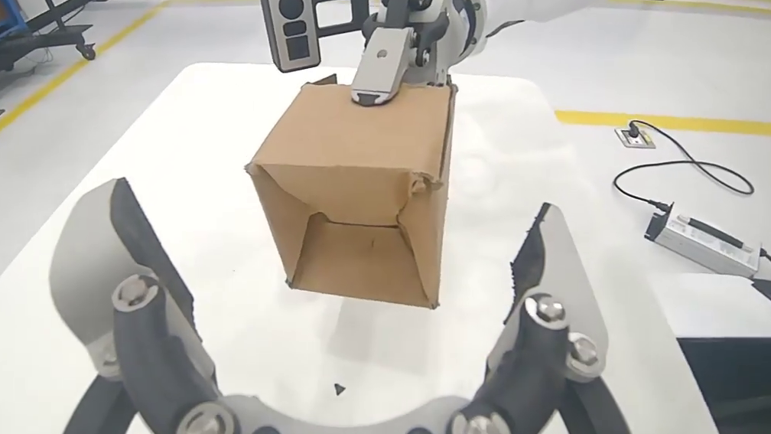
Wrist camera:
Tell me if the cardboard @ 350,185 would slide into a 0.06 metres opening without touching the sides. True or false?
False
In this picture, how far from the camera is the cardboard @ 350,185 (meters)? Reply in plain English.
Looks like 0.15 metres.
